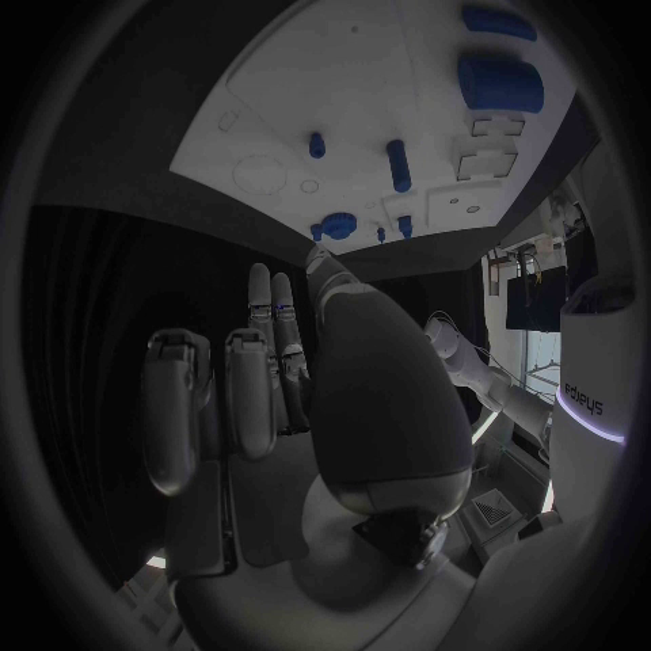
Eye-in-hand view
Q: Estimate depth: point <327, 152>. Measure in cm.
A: About 14.3 centimeters.
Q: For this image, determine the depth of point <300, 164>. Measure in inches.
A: About 6.7 inches.
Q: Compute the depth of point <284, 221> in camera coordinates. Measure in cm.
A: About 28.5 centimeters.
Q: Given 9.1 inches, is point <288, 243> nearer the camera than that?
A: No.
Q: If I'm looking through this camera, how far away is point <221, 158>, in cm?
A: About 13.9 centimeters.
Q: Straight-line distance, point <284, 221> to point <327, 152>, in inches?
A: About 6.2 inches.
